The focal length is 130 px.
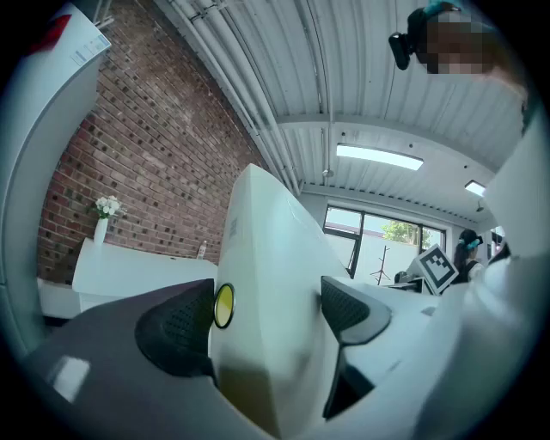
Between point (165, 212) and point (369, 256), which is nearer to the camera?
point (165, 212)

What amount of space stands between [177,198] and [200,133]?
67.0 centimetres

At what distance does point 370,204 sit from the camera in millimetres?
2650

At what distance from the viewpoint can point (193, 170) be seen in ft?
3.63

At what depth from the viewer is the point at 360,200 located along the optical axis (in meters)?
2.69

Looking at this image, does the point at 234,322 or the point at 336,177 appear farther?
the point at 336,177

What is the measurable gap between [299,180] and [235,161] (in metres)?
1.87

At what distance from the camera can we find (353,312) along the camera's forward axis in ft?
0.22

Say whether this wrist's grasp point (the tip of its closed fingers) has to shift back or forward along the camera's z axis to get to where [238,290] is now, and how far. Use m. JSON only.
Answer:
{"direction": "back", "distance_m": 0.022}

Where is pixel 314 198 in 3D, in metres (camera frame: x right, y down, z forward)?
(1.019, -0.463, 3.100)

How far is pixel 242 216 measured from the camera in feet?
0.39

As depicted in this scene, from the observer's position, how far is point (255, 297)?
3.12 inches

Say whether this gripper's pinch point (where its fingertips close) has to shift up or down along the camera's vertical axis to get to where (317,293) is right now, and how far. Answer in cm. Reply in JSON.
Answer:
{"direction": "down", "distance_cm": 1.9}

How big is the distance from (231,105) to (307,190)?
2.40 m

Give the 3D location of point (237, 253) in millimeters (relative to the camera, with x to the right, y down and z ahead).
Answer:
(-29, 30, 104)

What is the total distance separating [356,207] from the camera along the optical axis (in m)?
2.85

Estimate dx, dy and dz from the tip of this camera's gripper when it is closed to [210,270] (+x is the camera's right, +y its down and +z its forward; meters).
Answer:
(-0.620, 0.463, 1.039)

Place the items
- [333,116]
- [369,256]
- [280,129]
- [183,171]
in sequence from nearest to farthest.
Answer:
[183,171]
[333,116]
[280,129]
[369,256]

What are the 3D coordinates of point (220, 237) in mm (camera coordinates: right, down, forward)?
(-684, 262, 1622)

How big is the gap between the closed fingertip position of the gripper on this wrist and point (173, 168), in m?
1.28

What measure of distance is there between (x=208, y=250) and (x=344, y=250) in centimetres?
286.5

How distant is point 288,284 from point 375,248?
3.50 metres

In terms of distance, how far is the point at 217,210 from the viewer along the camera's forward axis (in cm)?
150.6

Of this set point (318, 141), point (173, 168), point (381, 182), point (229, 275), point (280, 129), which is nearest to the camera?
point (229, 275)

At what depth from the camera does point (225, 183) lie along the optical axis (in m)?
1.53

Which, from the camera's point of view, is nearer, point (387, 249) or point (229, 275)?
point (229, 275)

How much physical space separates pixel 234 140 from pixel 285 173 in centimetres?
118.0
